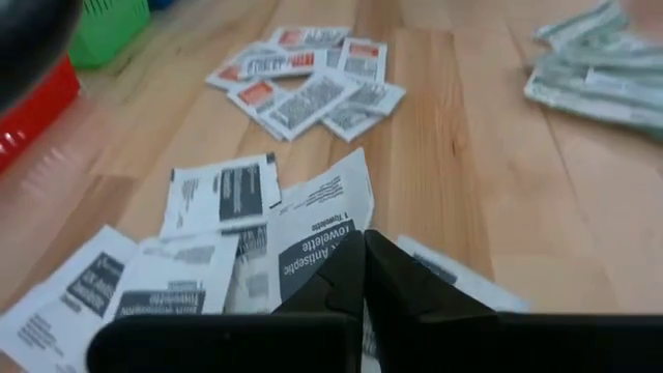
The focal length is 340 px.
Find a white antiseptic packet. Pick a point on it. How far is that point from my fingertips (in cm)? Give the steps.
Where the fingertips would meet: at (364, 248), depth ~ 11.0 cm
White antiseptic packet: at (363, 62), depth ~ 23.8 cm
Ahead = object depth - fingertip depth = 23.8 - 11.0 = 12.8 cm
Right of the fingertips ~ 1.1 cm
Down from the fingertips ~ -10.9 cm
Straight-line distance = sqrt(ahead**2 + right**2 + down**2) = sqrt(12.8**2 + 1.1**2 + (-10.9)**2) = 16.8 cm
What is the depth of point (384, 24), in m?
0.279
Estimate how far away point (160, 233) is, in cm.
15.6
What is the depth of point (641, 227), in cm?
14.5
